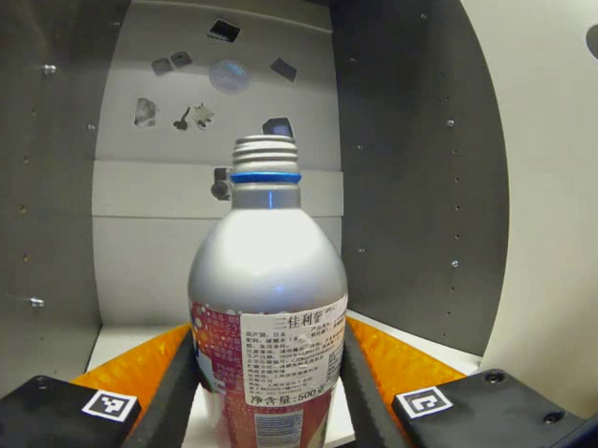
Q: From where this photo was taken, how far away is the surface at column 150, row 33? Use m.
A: The surface at column 150, row 33 sits about 0.32 m away.
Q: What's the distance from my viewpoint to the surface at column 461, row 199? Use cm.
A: It's roughly 27 cm from the lens.
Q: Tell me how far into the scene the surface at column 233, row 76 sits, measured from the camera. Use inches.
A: 15 in.
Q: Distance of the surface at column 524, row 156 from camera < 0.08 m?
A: nope
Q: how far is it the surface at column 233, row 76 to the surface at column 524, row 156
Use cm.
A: approx 37 cm
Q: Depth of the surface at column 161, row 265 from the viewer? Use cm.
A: About 34 cm.
